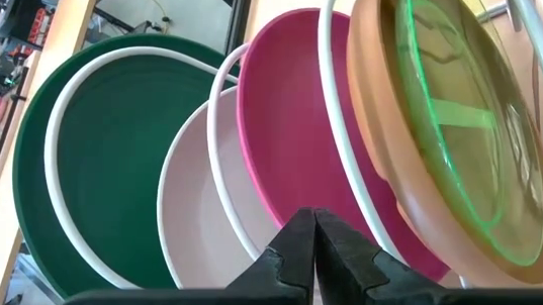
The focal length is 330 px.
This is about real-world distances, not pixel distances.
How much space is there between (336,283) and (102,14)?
331.5cm

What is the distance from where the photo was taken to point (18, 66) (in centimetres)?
227.9

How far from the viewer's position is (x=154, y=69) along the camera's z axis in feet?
0.782

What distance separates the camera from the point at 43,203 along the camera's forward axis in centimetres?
18.8

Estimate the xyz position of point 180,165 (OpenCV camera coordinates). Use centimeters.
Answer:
(-5.5, 0.8, 20.2)

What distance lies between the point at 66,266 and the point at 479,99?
23.8 centimetres

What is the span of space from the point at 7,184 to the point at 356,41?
82.03 inches

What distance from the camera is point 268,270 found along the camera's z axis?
63 millimetres

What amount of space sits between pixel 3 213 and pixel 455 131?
2.017m

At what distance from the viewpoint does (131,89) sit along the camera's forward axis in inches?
9.02

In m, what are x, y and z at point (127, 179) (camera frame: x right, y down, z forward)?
(-0.095, 0.018, 0.220)

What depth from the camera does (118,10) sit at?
3.160 metres

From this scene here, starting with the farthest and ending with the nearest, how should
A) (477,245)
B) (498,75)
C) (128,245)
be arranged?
(128,245) > (498,75) > (477,245)

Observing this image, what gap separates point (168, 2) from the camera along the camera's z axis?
303.2 centimetres

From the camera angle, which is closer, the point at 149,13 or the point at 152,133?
the point at 152,133

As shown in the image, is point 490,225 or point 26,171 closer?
point 490,225

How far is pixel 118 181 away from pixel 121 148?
0.022m

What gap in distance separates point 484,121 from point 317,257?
0.361ft

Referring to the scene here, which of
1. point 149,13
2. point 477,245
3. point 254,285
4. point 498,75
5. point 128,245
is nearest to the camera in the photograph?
point 254,285

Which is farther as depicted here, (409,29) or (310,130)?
(310,130)

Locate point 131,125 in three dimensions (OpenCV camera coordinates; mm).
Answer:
(-95, -18, 228)

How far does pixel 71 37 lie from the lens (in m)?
1.613

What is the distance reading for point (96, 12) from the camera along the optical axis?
2.795 metres
